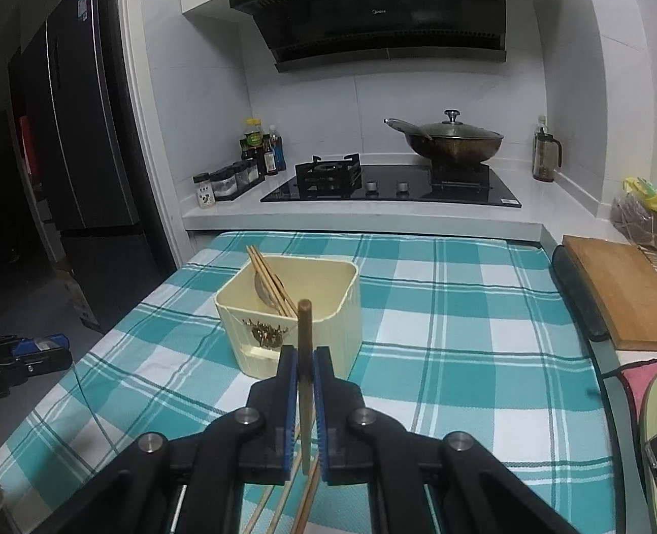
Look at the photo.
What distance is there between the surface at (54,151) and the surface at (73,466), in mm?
about 1354 millimetres
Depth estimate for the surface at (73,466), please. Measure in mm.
about 248 millimetres
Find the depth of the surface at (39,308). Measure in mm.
about 1997 millimetres
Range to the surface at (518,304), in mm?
about 470 millimetres
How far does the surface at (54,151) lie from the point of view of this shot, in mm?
about 913 millimetres
